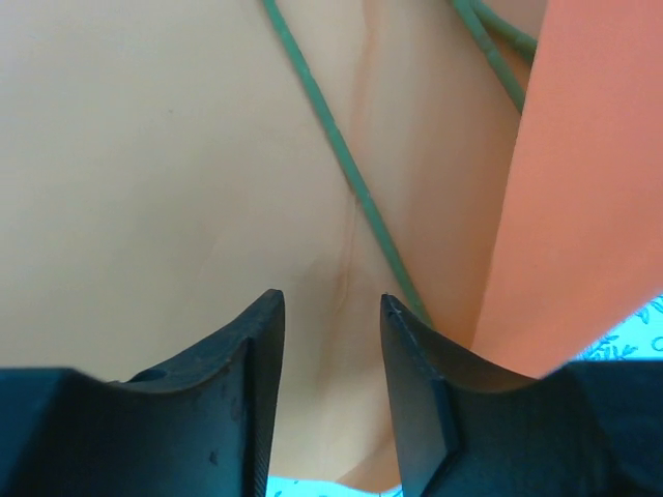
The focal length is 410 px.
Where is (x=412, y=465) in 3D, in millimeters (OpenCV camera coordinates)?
(19, 47, 88)

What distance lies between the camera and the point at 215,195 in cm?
16.5

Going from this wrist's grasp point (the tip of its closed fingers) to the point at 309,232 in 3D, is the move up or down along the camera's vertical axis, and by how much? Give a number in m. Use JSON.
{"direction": "up", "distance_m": 0.026}

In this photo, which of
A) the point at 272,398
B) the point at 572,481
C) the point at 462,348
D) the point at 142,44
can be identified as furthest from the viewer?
the point at 142,44

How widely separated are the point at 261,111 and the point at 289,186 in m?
0.032

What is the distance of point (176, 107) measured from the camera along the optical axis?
162 millimetres

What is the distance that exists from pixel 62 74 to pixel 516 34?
18.1 centimetres

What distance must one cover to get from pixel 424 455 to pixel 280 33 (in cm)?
15.3

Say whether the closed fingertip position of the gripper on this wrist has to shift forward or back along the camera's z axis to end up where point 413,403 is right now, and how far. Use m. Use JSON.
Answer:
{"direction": "back", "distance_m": 0.064}

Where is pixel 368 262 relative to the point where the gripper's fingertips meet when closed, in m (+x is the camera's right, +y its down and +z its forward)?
(0.015, -0.013, 0.016)

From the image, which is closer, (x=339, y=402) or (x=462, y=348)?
(x=462, y=348)

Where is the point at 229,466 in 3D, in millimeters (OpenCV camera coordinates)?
(-18, 40, 74)

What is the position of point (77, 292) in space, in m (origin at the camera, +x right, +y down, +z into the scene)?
(-0.105, 0.018, 0.169)

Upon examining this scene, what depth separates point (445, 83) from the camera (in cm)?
16.0

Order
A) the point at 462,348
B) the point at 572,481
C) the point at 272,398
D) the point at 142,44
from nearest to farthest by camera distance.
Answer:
the point at 572,481
the point at 462,348
the point at 272,398
the point at 142,44

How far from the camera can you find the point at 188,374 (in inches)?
2.96

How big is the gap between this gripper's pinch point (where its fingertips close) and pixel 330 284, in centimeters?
1.7

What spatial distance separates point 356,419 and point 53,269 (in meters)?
0.143

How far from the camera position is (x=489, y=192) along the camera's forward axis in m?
0.162

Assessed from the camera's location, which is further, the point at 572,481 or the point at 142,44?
the point at 142,44

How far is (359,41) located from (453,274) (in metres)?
0.100

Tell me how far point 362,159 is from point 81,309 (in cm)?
13.3

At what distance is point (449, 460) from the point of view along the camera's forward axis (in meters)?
0.062

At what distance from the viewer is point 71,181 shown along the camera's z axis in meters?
0.166

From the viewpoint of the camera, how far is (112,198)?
0.166 m

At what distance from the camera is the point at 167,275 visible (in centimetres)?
16.8
